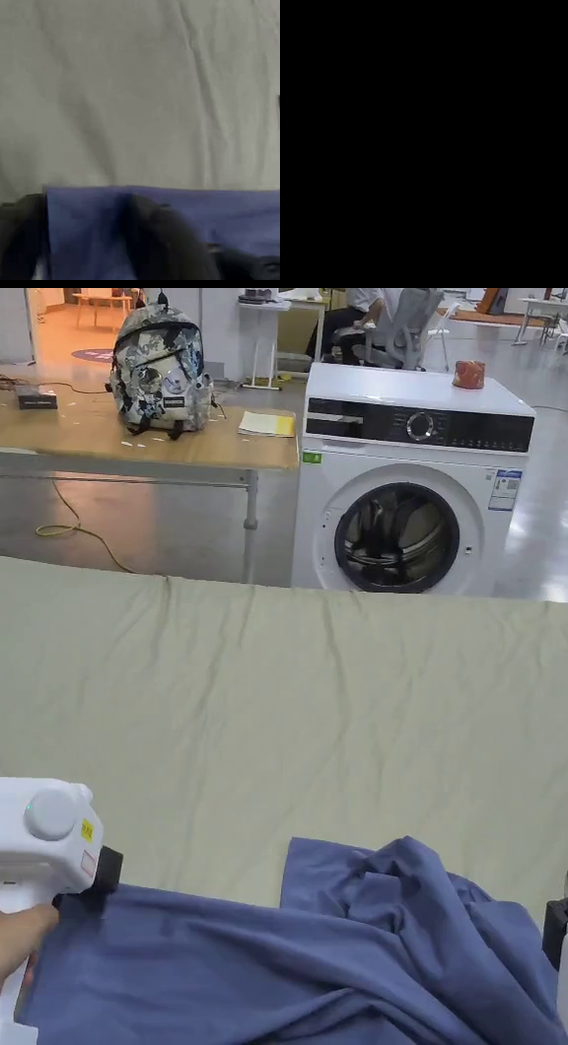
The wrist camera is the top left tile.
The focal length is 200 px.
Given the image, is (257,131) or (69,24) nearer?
(69,24)

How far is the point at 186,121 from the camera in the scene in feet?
0.481

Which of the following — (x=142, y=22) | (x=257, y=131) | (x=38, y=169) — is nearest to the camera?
(x=38, y=169)

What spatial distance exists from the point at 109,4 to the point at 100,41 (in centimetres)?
4.7

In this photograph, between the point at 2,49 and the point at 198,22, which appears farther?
the point at 198,22

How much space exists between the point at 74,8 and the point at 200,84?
0.401 feet

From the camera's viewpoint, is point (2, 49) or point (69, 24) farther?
point (69, 24)

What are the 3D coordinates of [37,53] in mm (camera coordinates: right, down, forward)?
(-69, -60, 115)

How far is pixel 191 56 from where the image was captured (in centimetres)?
16.2

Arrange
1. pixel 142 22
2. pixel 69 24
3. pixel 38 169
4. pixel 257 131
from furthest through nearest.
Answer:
pixel 257 131 → pixel 142 22 → pixel 69 24 → pixel 38 169

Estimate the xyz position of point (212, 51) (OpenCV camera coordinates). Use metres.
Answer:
(0.074, -0.080, 0.174)

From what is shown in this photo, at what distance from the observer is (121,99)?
0.425ft

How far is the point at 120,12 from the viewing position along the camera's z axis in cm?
14.9

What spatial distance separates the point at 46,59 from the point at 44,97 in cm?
3.0

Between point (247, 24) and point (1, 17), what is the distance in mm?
287

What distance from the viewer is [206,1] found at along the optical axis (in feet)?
0.659

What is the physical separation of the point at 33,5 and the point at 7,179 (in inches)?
5.49

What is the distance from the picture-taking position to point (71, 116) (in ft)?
0.378

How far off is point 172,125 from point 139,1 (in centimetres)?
12.2

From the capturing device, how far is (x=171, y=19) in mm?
167

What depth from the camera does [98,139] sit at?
0.388ft

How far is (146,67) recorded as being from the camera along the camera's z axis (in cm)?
14.3

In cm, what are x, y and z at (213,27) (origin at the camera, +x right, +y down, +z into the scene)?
(8.6, -11.4, 18.7)
